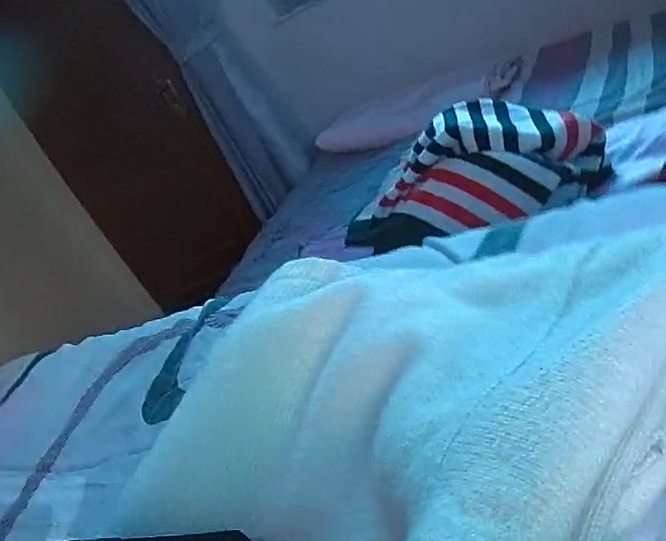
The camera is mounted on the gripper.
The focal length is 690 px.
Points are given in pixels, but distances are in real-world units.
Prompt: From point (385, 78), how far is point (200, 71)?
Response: Looks like 55.7cm.

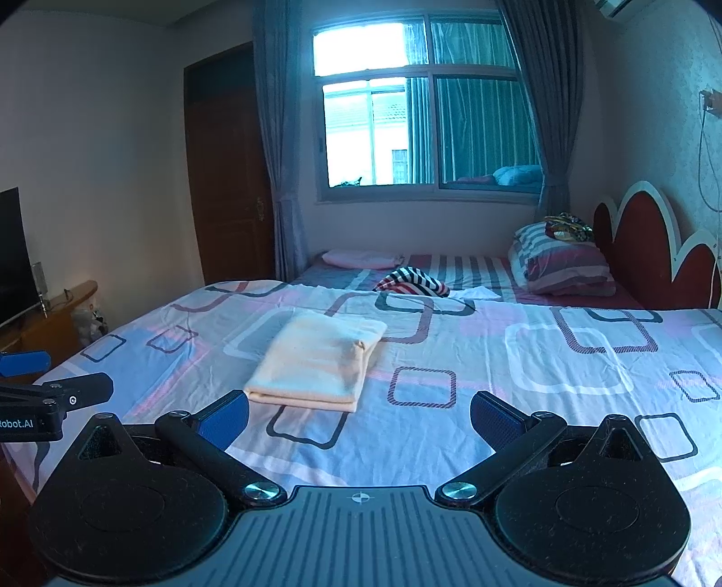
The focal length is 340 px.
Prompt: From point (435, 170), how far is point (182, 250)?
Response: Looks like 220.2cm.

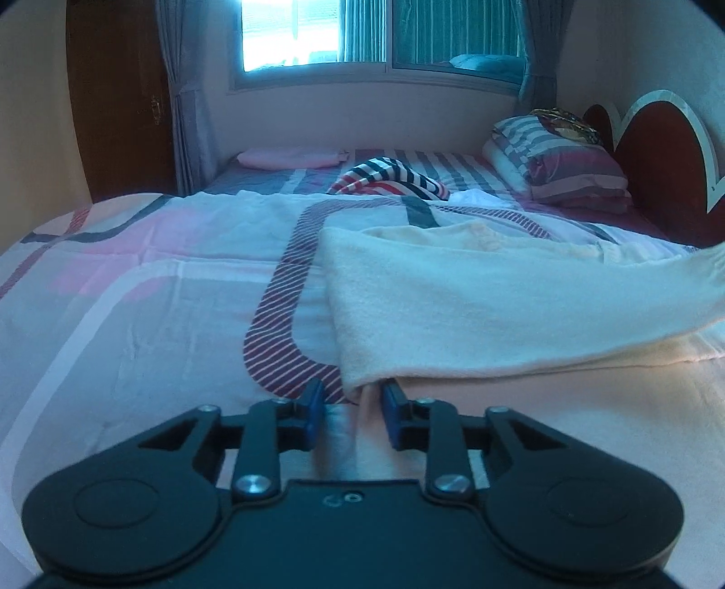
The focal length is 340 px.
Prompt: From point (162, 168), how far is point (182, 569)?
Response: Looks like 213.5cm.

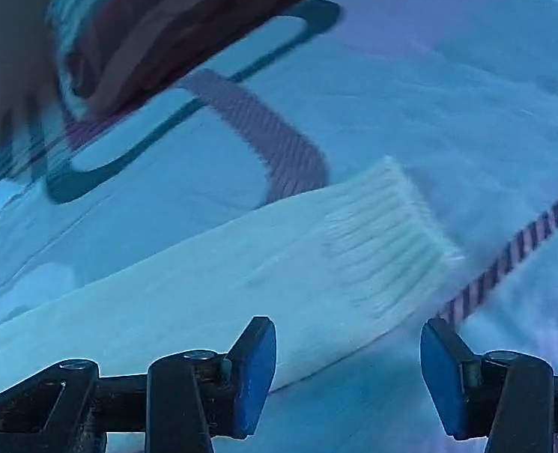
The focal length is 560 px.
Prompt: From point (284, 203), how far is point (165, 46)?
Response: Looks like 101.3cm.

